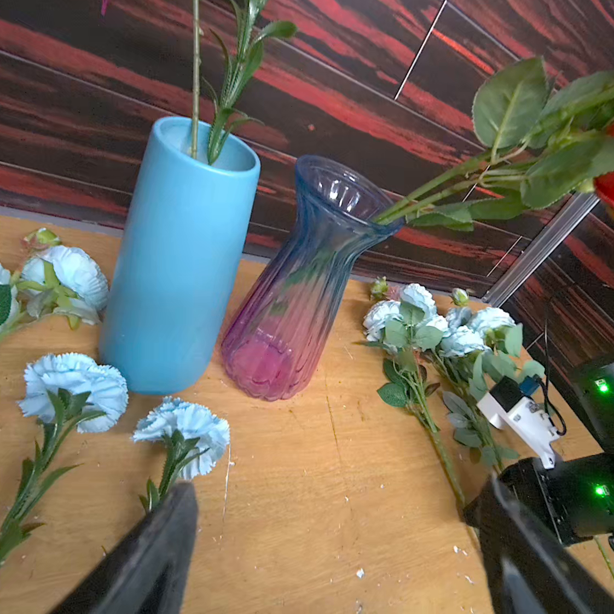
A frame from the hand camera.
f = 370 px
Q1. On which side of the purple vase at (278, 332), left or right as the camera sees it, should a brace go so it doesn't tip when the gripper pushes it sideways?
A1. left

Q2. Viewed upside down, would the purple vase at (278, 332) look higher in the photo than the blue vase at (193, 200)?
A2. yes

